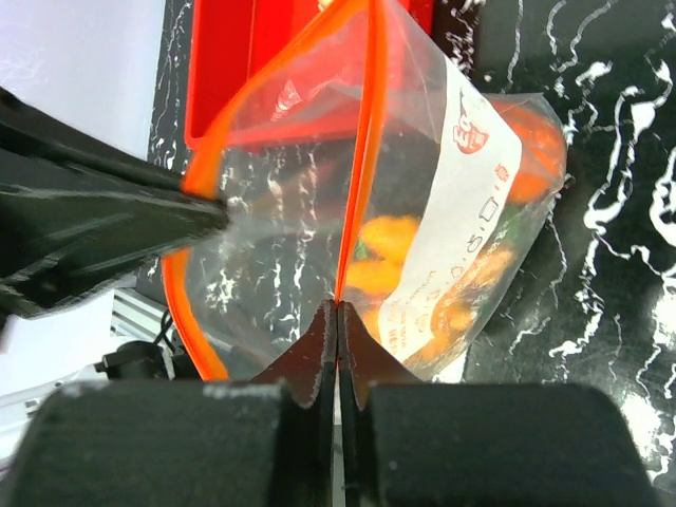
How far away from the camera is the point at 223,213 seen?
163 millimetres

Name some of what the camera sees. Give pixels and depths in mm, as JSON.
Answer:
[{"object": "white printed label", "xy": [453, 222], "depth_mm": 189}, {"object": "zipper", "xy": [364, 137], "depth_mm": 127}]

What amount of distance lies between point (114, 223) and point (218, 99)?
0.398 metres

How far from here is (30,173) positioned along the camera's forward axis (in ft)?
0.426

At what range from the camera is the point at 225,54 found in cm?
50.6

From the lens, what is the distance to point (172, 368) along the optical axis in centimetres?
50.6

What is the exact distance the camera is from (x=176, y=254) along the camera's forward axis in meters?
0.173

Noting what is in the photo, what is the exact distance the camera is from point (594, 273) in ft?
0.998

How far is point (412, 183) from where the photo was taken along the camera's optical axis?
15.5cm

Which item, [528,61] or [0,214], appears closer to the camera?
[0,214]

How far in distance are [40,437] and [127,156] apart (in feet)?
0.480

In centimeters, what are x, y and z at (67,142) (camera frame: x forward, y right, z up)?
(14.2, -9.6, 4.0)

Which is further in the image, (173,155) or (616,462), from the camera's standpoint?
(173,155)

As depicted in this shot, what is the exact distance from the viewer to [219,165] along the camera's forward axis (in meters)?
0.155

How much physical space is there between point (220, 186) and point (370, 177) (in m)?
0.065

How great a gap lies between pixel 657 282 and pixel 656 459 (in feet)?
0.398

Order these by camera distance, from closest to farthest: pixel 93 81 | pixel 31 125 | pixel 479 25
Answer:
1. pixel 31 125
2. pixel 479 25
3. pixel 93 81

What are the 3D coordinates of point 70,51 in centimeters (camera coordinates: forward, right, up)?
(61.0, -40.6, 30.8)
